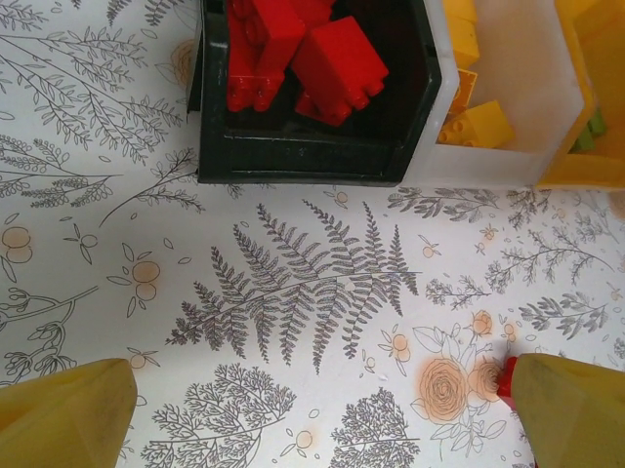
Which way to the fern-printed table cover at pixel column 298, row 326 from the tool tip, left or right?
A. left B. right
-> A.
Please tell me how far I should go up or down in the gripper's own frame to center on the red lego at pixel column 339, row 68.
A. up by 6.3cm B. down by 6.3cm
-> A.
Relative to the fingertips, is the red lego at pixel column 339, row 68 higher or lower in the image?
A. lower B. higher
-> B.
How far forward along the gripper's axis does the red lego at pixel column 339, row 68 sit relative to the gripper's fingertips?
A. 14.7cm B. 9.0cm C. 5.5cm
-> A.
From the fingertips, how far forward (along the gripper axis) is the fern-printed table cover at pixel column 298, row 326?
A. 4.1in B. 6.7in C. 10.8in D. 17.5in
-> A.
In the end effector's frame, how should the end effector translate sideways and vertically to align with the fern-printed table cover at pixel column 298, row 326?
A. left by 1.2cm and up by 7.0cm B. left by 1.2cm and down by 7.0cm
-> B.
